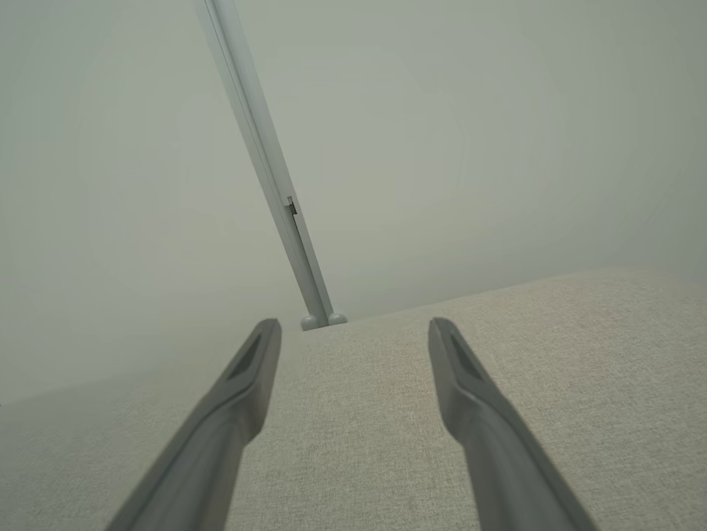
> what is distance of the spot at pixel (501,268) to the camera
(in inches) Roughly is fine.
Close to 29 in.
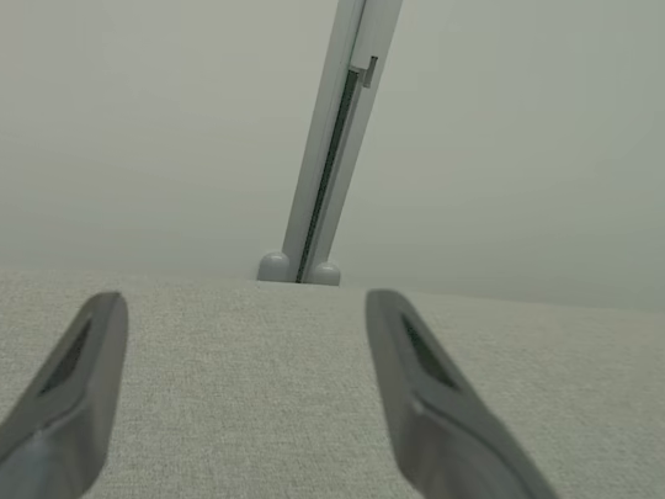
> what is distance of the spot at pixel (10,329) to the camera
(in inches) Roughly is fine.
Close to 13 in.
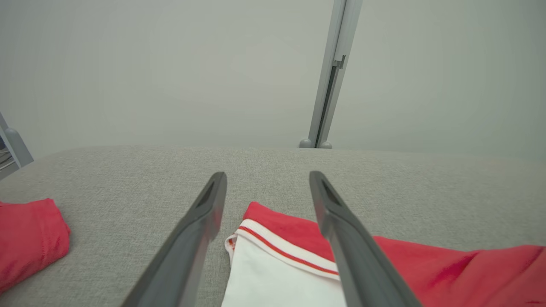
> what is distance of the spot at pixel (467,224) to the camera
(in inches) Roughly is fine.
Close to 9 in.
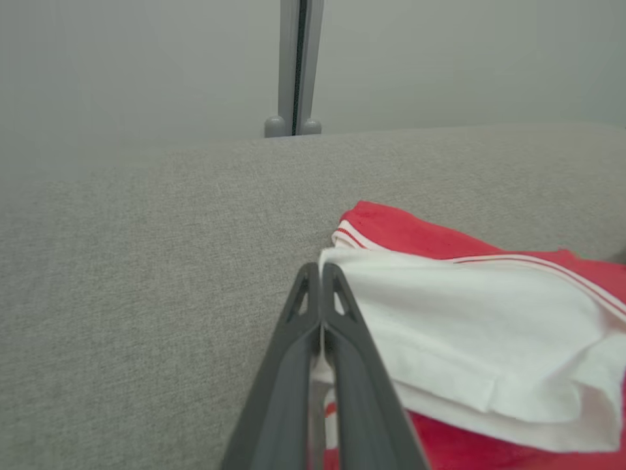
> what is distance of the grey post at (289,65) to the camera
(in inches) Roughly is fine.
Close to 22 in.
